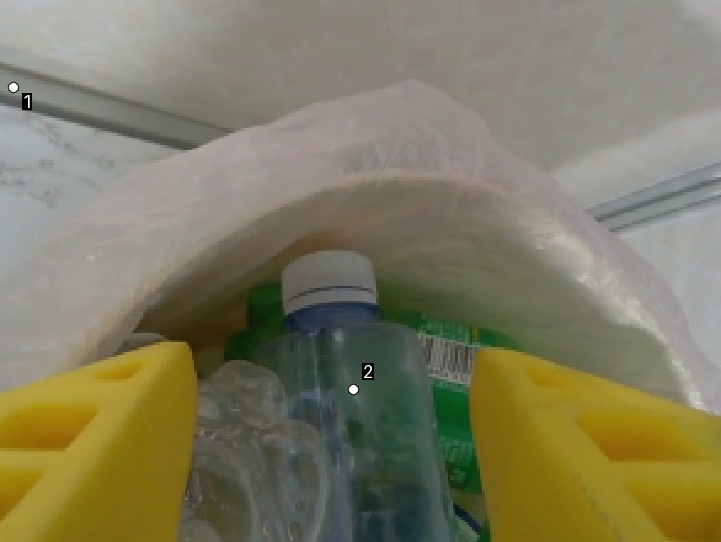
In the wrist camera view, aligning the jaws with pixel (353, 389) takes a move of zero inches to the right and two inches down.
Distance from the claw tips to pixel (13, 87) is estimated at sixteen inches.
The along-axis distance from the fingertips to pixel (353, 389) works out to two inches.
